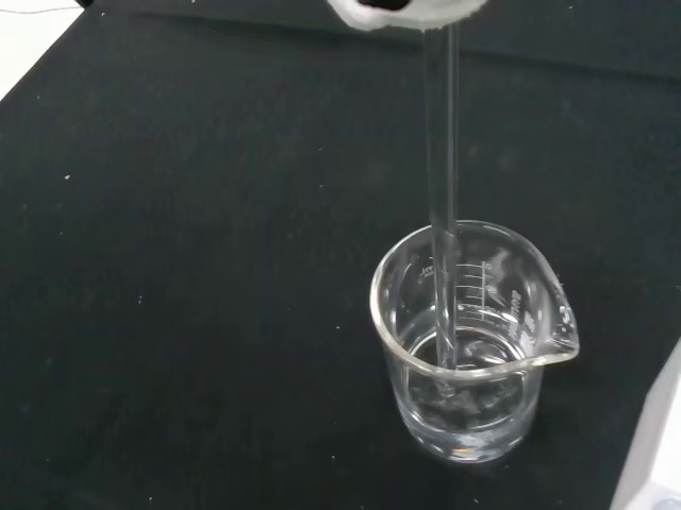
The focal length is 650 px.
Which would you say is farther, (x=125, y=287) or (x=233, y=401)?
(x=125, y=287)

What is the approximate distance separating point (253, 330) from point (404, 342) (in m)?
0.093

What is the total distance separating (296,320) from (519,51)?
25.3 centimetres

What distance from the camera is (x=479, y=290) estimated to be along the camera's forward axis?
0.293m

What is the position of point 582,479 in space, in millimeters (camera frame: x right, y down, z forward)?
(106, 100, 291)

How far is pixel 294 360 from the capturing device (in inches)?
13.54

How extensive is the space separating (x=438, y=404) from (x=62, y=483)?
198 millimetres

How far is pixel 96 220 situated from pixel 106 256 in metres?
0.033

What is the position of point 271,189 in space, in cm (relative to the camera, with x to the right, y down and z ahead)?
(-4.6, -4.3, 41.6)

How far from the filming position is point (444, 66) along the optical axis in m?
0.459

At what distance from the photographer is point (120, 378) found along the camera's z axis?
0.353 m

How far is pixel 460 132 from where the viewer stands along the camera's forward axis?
422 mm

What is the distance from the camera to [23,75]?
523 mm

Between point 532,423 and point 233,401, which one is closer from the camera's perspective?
point 532,423

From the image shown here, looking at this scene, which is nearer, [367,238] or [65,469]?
[65,469]

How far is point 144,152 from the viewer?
45.2 centimetres

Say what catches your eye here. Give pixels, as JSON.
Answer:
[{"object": "glass rod", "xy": [442, 201]}, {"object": "beaker", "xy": [471, 340]}]

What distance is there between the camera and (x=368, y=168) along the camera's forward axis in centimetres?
41.5
